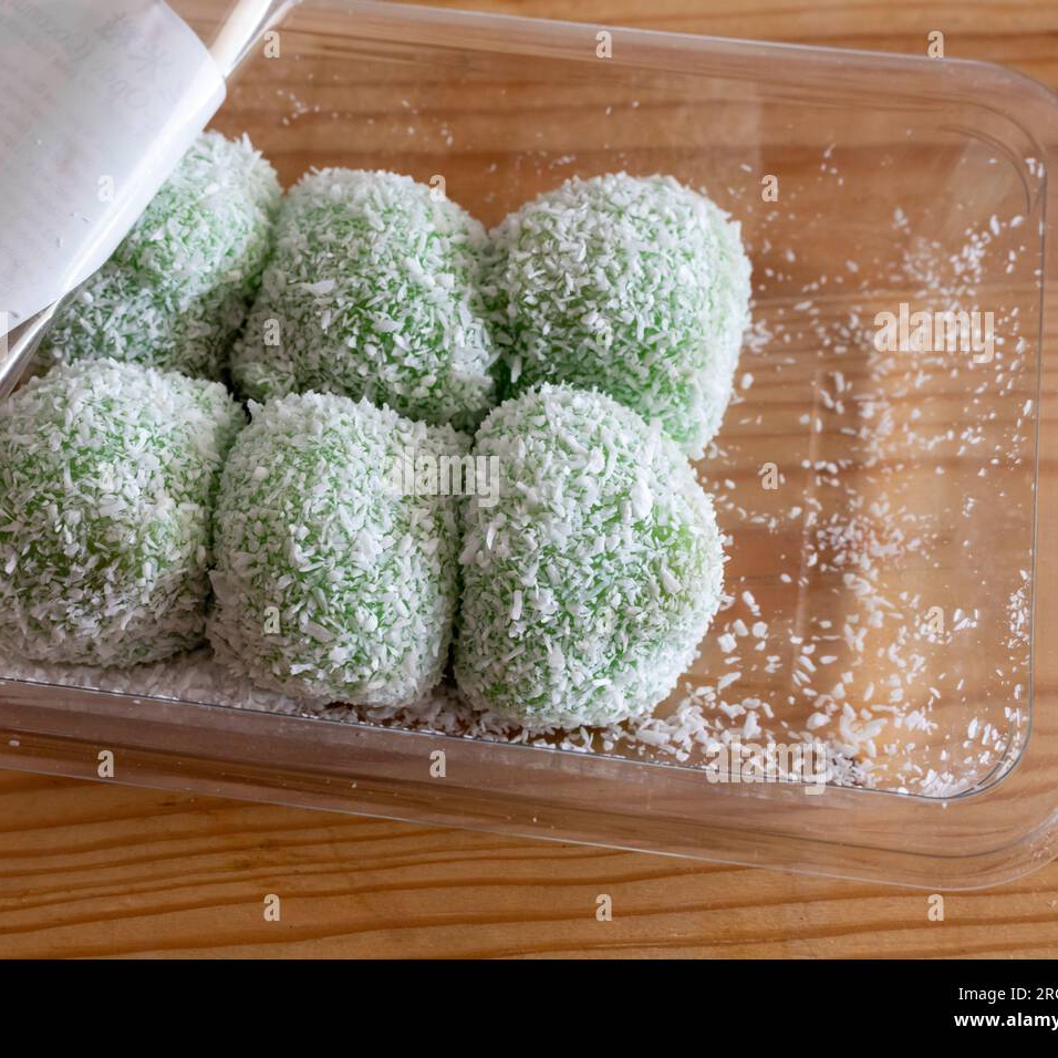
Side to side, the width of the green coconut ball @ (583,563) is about 3.5 centimeters.
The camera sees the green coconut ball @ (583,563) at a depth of 24.9 centimeters.
